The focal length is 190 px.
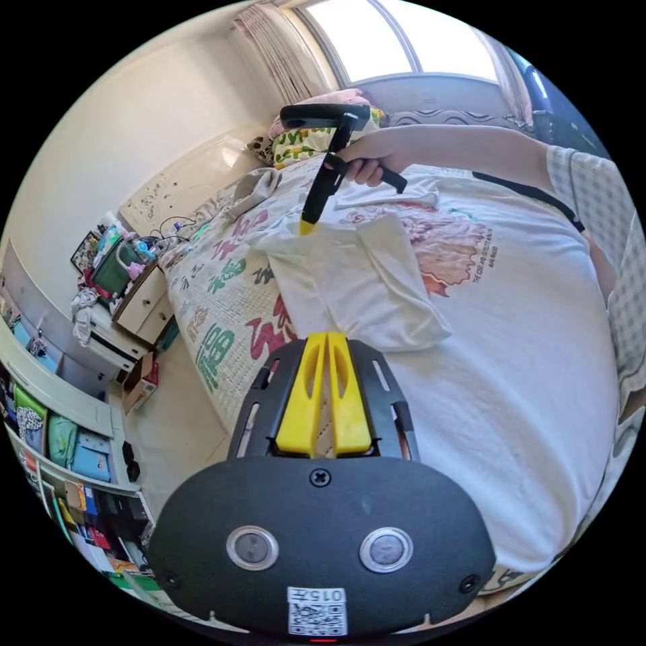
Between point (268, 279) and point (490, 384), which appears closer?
point (490, 384)

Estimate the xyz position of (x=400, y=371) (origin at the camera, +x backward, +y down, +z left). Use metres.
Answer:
(-0.158, 0.038, -0.067)

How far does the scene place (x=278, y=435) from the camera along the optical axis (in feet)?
0.204

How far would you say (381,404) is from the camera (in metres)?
0.074

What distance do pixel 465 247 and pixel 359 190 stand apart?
1.043ft

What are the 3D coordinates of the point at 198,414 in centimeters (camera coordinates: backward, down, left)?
(-85.3, 48.3, 71.3)

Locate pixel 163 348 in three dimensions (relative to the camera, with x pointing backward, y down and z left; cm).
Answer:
(-127.3, 17.0, 139.7)

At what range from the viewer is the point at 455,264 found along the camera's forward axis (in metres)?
0.197

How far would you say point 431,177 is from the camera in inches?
12.95

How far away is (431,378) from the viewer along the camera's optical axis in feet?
0.470

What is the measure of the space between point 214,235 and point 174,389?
1061mm

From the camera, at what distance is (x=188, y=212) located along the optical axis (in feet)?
4.417

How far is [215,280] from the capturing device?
1.388 feet

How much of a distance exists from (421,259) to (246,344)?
0.263 metres

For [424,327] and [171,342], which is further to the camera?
[171,342]

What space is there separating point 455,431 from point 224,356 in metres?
0.294

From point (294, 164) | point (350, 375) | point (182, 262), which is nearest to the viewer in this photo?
point (350, 375)

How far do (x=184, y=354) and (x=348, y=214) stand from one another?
143.9 centimetres

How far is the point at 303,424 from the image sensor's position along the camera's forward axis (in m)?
0.067

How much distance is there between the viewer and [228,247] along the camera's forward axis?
1.706 ft

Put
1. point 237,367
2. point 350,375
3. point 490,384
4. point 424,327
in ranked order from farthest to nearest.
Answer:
point 237,367 > point 424,327 > point 490,384 > point 350,375

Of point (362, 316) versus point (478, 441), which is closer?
point (478, 441)

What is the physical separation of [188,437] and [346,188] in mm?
1351
